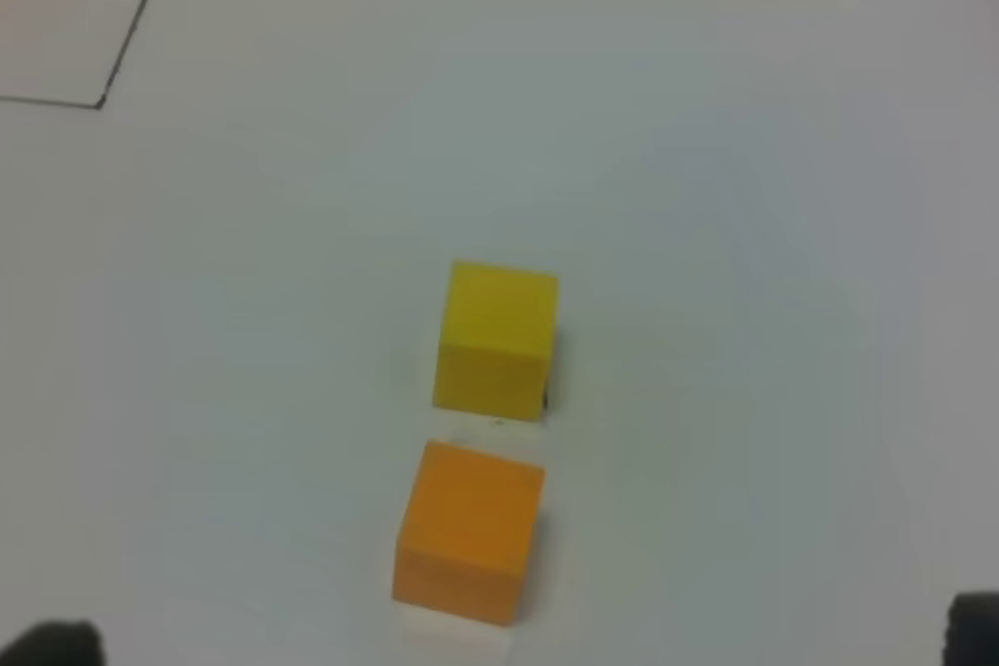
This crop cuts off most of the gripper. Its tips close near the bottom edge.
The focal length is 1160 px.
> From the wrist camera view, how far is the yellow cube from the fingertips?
295 mm
